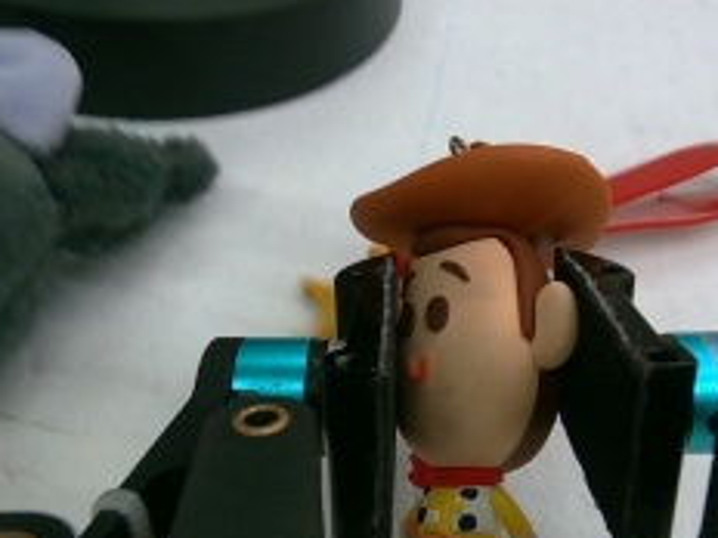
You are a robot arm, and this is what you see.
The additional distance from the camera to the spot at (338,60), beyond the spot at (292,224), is 1.2 in.
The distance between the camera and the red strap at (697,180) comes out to 7.2 in.
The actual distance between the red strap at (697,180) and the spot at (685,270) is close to 1.4 in.
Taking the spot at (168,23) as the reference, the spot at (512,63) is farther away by 2.0 in.
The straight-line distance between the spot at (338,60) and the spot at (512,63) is 2.3 in.
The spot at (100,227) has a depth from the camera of 5.1 in.
